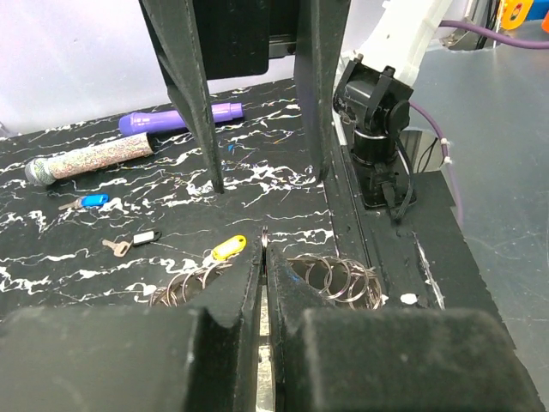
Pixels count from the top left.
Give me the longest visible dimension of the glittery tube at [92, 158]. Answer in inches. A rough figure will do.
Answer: 7 inches.
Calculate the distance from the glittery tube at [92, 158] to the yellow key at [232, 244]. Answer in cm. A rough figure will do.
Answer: 33 centimeters.
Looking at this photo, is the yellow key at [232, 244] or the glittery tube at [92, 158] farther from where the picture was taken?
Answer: The glittery tube.
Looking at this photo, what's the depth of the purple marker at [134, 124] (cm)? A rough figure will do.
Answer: 62 centimeters.
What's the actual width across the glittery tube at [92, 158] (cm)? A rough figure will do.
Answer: 4 centimeters.
